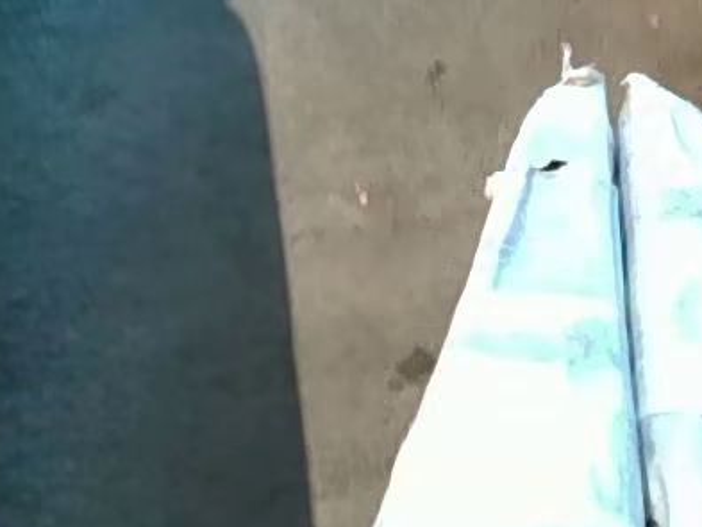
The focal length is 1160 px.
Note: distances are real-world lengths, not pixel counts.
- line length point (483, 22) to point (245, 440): 30.2 centimetres.
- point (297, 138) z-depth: 73.9 centimetres.
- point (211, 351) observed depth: 70.9 centimetres.
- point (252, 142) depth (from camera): 74.2 centimetres.
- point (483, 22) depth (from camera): 74.6 centimetres.
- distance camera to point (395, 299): 70.4 centimetres.
